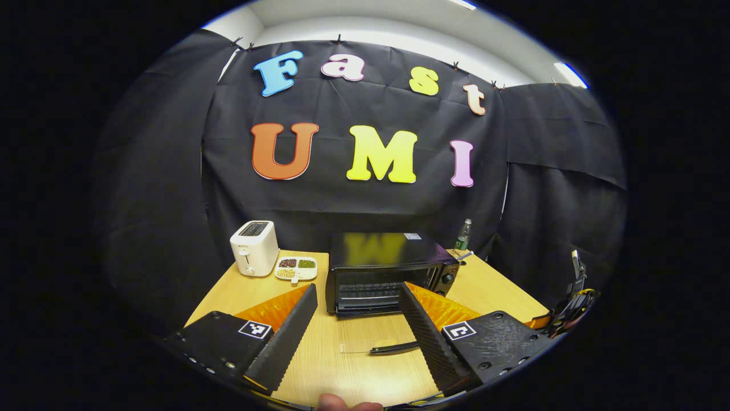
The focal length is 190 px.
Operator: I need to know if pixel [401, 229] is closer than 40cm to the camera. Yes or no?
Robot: no
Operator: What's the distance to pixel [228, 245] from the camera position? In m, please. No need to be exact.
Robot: 0.69m
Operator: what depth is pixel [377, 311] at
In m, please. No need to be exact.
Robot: 0.39m
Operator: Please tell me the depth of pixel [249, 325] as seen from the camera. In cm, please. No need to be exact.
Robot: 6cm
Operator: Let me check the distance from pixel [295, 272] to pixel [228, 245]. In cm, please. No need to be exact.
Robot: 45cm
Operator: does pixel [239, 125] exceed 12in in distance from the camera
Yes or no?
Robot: yes
